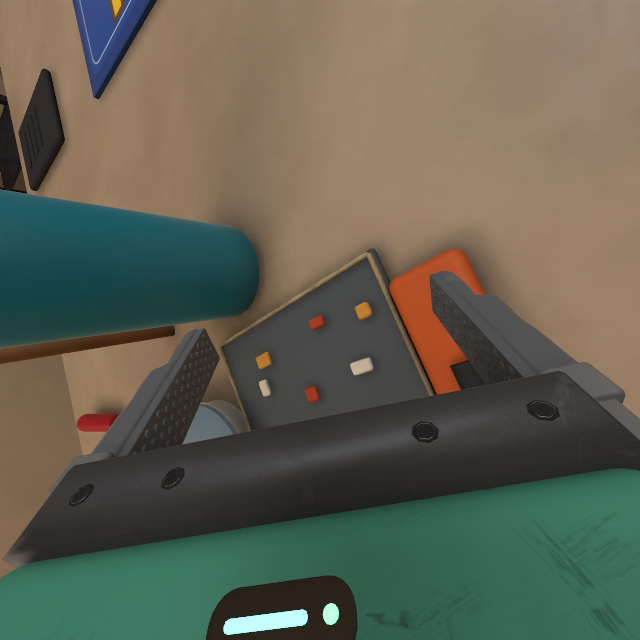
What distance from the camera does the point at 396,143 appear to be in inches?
8.82

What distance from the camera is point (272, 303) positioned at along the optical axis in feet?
1.033

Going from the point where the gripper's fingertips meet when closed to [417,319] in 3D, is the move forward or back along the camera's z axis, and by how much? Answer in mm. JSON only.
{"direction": "forward", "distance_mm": 57}

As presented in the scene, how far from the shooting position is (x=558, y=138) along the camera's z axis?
0.172 meters

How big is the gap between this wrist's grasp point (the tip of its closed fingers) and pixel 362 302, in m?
0.101

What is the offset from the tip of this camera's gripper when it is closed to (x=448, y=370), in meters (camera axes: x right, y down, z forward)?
(0.086, 0.034, 0.049)

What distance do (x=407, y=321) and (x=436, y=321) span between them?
20mm

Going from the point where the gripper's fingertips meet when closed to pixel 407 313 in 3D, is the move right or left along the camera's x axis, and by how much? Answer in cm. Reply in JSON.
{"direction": "right", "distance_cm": 6.2}

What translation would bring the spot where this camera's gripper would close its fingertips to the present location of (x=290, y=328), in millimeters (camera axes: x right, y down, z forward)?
(-27, 9, 141)

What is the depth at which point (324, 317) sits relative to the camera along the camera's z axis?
269 mm

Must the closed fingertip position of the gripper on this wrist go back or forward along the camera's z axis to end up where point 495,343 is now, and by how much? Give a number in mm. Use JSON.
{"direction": "back", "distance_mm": 61}

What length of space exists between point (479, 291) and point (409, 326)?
0.049 metres

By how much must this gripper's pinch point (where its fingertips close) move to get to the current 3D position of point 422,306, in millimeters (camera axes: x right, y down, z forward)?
(70, -9, 54)

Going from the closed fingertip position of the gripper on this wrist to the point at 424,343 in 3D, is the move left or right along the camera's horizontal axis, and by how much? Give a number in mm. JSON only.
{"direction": "right", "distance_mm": 72}

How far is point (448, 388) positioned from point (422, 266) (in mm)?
83

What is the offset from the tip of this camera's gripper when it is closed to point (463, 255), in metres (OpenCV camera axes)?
(0.092, -0.040, 0.041)

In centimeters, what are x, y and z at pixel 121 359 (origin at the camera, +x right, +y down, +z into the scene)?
(-35.1, 7.0, 54.4)

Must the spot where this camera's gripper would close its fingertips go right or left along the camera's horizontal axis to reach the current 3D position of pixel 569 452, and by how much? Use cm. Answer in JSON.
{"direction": "right", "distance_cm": 4.0}

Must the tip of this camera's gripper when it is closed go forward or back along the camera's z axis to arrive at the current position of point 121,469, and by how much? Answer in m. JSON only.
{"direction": "back", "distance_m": 0.085}

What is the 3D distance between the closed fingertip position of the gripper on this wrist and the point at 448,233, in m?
0.122
